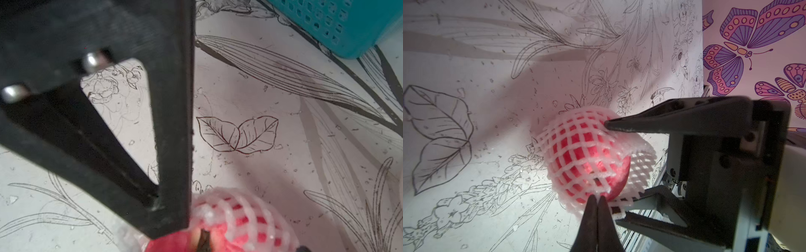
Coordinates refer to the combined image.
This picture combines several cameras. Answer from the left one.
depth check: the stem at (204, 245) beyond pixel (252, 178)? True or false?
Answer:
False.
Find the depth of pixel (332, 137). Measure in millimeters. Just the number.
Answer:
191
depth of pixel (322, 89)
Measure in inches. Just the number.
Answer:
8.4
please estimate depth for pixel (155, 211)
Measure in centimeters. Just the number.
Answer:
8.8
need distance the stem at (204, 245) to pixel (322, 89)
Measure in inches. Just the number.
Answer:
6.8
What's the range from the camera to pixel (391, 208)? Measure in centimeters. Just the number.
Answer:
16.4
